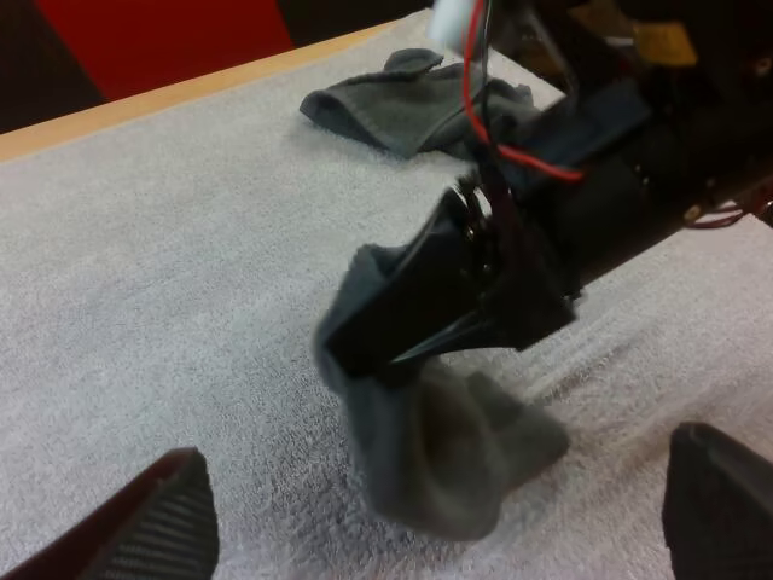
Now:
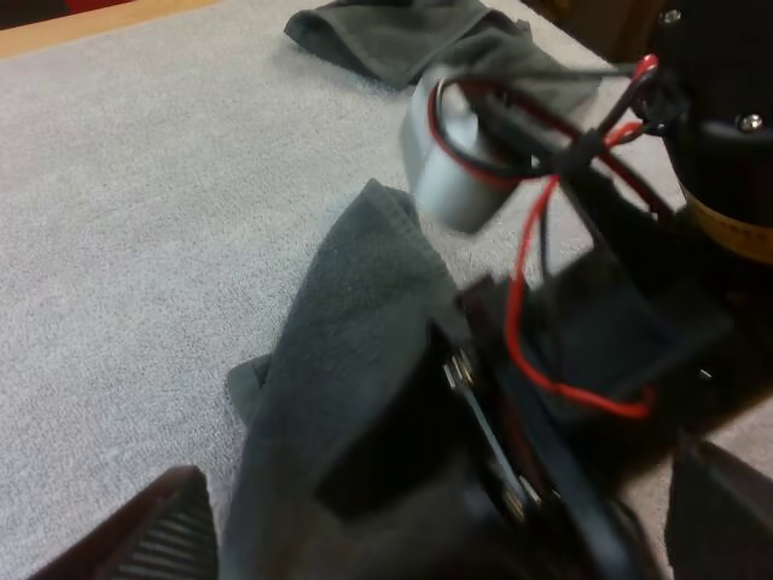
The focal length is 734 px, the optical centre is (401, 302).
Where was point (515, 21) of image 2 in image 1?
[515, 86]
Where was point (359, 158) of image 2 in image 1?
[372, 226]
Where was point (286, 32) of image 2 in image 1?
[302, 110]
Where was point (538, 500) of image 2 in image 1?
moved
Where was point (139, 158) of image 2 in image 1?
[169, 237]
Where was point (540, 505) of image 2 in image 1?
moved
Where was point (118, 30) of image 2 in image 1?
[147, 117]
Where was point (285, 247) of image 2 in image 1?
[306, 313]
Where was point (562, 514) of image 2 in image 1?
moved
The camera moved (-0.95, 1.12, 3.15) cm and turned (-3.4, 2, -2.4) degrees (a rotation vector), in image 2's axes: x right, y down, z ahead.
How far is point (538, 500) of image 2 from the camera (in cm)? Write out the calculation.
Match in image 1: it moved, so can't triangulate
Depth by eye ≈ 19.0 cm
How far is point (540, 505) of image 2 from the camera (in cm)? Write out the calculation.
Match in image 1: it moved, so can't triangulate
Depth by eye ≈ 19.0 cm
